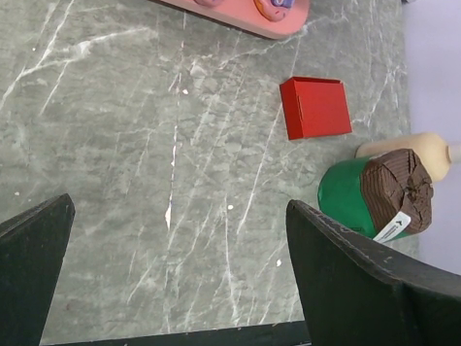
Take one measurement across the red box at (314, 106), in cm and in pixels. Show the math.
Real size ≈ 8.4 cm
Opposite edges: (310, 78), (320, 135)
Size in pixels = sqrt((320 - 310)^2 + (135 - 78)^2) = 58 px
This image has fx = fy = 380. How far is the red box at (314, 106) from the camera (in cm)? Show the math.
Distance from the camera = focal length * real size / size in pixels = 380 * 8.4 / 58 = 55.0 cm
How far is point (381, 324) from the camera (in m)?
0.073
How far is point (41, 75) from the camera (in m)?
0.331
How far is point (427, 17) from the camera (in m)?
0.857
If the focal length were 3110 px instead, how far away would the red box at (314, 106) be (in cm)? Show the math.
Distance from the camera = focal length * real size / size in pixels = 3110 * 8.4 / 58 = 450.4 cm
